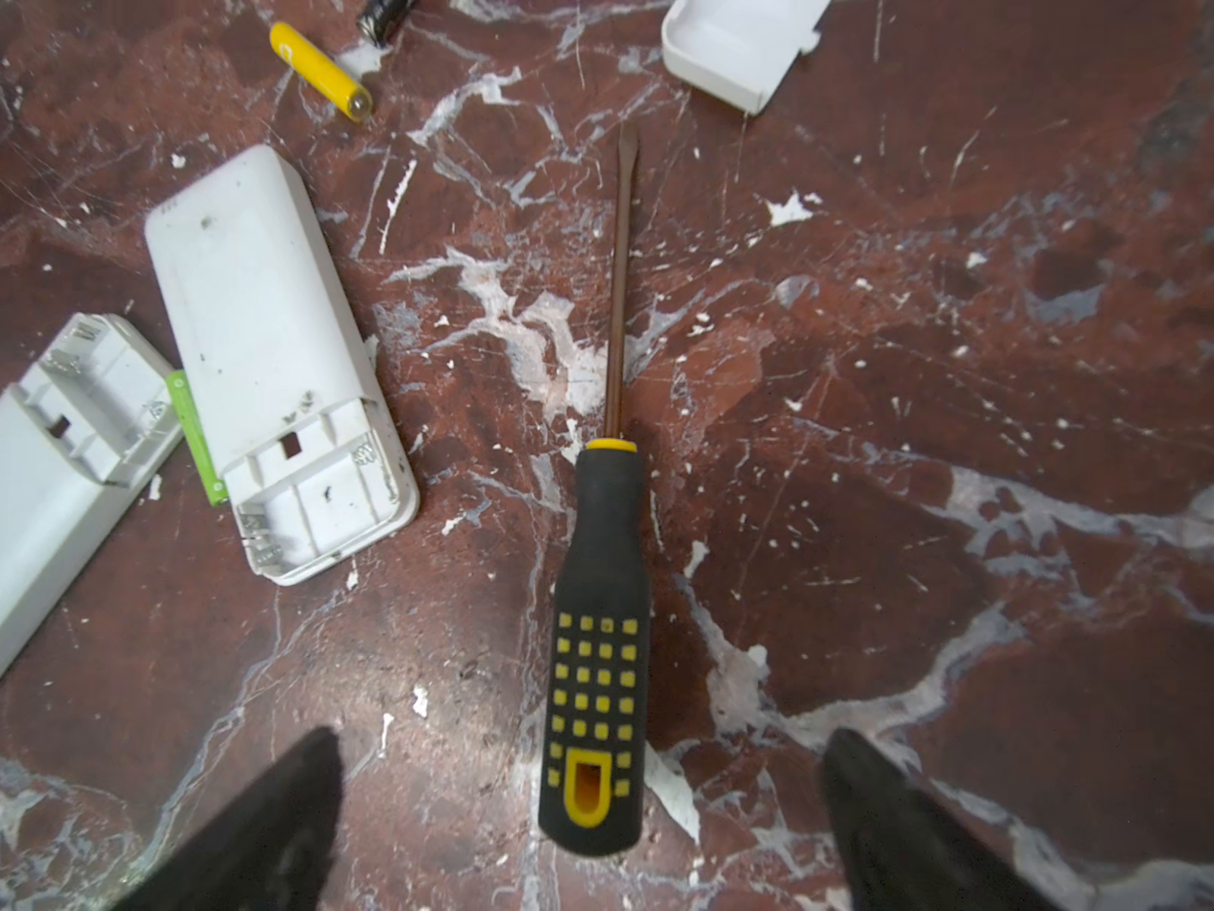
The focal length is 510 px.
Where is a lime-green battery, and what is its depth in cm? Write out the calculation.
Position in the image: (196, 437)
Opposite edges: (173, 372), (220, 504)
Size in the image = √((220 - 173)² + (504 - 372)²) = 140 px
Real size ≈ 4.4 cm
Depth = focal length · real size / size in the image = 510 · 4.4 / 140 = 16.0 cm
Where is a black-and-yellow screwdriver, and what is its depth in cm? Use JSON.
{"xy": [602, 631], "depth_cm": 12.2}
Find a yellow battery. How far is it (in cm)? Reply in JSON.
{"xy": [323, 70], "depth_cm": 17.6}
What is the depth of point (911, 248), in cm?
14.6
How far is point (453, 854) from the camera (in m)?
0.149
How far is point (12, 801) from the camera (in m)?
0.175
